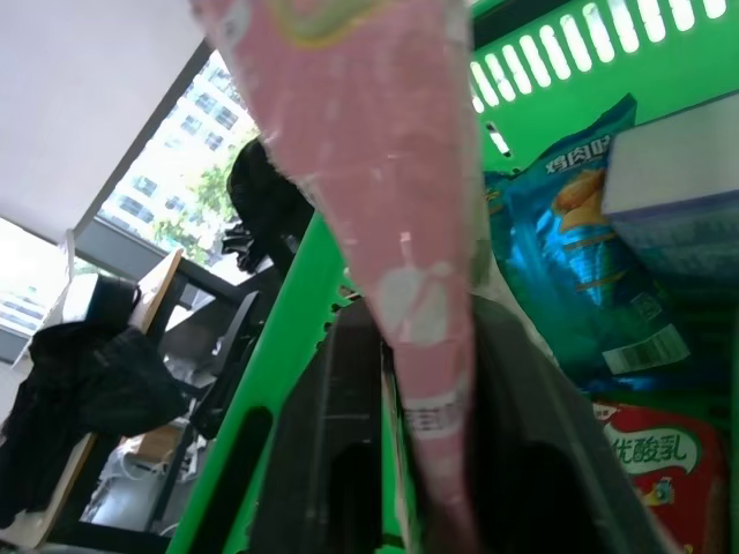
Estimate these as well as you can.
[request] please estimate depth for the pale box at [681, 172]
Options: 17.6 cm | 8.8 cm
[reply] 17.6 cm
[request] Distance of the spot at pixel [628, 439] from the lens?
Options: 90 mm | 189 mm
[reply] 189 mm
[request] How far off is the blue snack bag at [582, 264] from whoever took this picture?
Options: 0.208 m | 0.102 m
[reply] 0.208 m
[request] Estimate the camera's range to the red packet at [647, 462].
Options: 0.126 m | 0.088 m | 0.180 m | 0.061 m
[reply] 0.180 m
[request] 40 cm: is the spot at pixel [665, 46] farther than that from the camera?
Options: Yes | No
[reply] No
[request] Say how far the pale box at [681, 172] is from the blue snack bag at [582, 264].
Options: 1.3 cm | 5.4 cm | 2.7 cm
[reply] 5.4 cm
